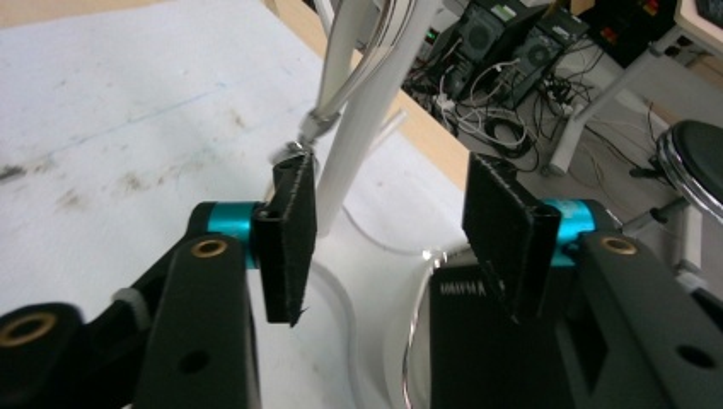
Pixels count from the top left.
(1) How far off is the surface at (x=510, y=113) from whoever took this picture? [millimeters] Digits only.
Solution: 1575
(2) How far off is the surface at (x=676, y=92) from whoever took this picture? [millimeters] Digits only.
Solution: 1880
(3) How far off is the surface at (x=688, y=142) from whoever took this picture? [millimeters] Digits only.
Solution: 834
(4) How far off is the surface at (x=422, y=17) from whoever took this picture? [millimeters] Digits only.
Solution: 136
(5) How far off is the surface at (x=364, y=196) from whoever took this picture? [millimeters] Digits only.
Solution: 318
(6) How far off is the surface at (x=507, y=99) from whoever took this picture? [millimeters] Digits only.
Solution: 1576
